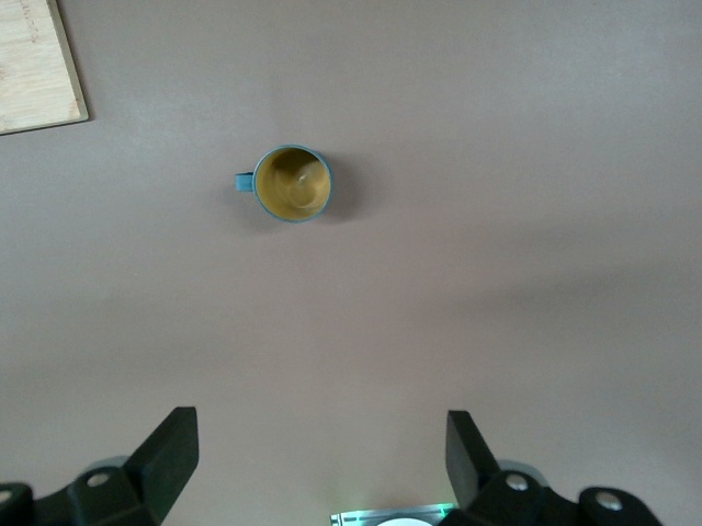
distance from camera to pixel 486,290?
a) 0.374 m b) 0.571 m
b) 0.571 m
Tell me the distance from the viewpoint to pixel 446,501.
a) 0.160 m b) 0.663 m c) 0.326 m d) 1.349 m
b) 0.663 m
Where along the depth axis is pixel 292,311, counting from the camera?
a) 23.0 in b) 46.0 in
a) 23.0 in
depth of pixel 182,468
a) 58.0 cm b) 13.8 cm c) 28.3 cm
b) 13.8 cm
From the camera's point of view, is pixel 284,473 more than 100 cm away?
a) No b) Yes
a) No
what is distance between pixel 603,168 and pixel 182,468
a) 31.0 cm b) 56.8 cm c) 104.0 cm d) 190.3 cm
b) 56.8 cm
